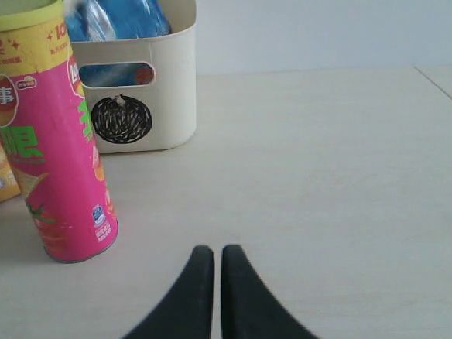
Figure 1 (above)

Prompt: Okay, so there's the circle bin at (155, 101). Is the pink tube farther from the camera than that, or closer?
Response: closer

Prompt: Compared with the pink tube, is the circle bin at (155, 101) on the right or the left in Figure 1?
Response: right

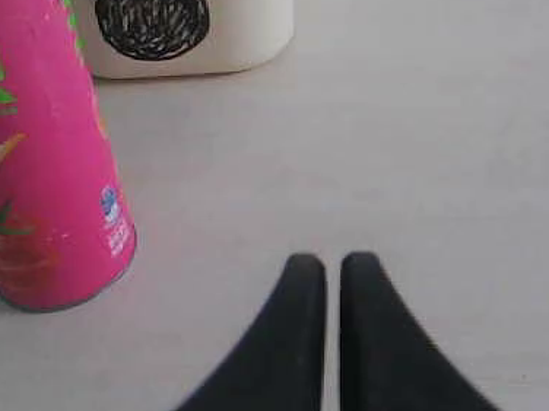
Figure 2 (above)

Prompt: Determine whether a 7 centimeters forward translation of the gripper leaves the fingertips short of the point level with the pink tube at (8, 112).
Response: yep

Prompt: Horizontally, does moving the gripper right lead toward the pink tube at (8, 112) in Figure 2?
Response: nope

